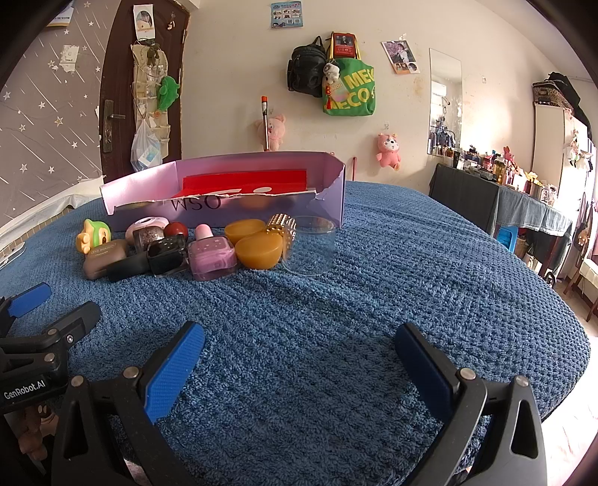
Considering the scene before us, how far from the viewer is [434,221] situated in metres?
0.280

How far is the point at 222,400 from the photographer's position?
79 mm

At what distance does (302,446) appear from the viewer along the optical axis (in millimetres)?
63

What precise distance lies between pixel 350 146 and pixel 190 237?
4.587ft

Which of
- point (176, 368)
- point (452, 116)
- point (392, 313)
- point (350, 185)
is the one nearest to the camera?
point (176, 368)

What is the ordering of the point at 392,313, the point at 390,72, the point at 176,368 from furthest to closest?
the point at 390,72, the point at 392,313, the point at 176,368

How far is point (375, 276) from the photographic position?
0.532ft

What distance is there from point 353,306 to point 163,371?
10.6 centimetres

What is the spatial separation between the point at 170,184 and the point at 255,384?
0.440m

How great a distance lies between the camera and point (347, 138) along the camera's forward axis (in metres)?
1.315

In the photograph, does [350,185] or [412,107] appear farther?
[412,107]

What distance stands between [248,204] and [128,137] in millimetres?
1133

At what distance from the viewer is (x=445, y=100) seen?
1114 mm

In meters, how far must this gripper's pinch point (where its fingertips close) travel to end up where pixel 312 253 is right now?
0.075

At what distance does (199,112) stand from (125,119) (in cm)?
61.9

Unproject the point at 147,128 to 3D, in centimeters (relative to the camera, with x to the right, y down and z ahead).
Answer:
(-79.8, -68.7, 86.1)

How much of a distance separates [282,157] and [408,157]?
1.335 m

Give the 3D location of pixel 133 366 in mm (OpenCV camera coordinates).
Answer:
(-61, 40, 62)

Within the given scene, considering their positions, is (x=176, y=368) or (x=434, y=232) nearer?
(x=176, y=368)

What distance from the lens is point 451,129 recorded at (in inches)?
48.10

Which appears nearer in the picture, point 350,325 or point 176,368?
point 176,368

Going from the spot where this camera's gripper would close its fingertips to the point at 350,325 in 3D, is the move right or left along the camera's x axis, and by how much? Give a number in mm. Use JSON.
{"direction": "right", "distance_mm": 27}

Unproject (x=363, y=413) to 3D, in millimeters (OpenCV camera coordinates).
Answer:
(26, 62, 75)

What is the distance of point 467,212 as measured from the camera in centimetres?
104.1

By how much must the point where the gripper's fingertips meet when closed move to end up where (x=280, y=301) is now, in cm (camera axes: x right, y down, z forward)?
(-1.3, -1.1, 0.9)

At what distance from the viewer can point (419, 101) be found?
114.0 centimetres

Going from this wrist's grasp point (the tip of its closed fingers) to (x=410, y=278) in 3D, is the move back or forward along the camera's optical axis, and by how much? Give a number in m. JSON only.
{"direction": "forward", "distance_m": 0.029}
